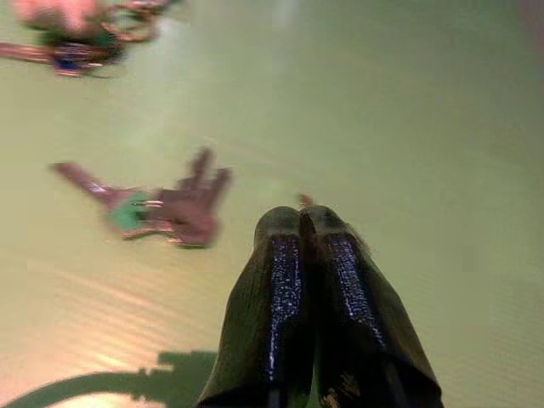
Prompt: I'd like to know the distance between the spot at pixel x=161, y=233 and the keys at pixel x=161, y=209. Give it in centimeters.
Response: 1.1 centimeters

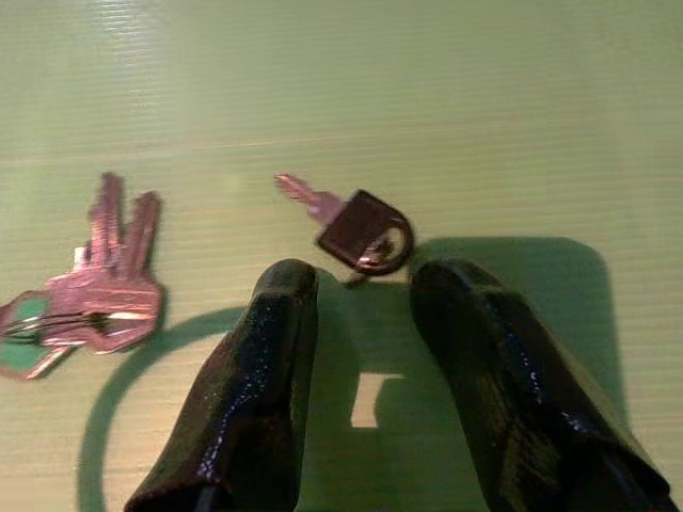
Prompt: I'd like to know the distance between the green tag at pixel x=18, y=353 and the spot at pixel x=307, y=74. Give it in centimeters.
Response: 11.3 centimeters

